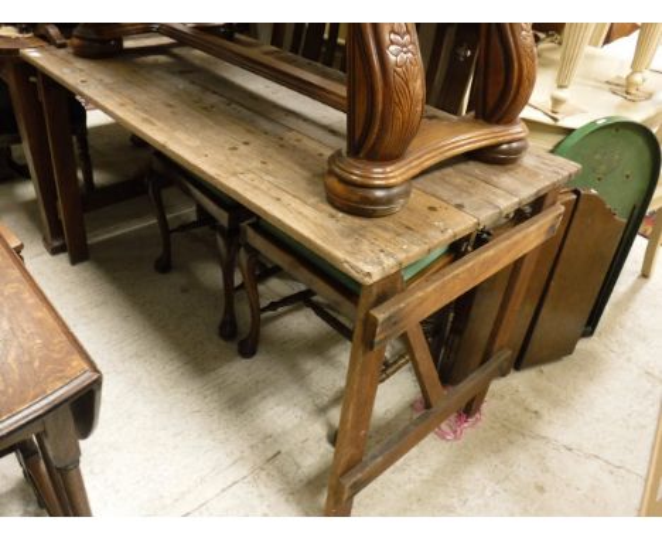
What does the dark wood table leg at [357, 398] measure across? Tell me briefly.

Maybe 0.2 feet.

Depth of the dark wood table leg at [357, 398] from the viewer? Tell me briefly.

Roughly 5.8 feet from the viewpoint.

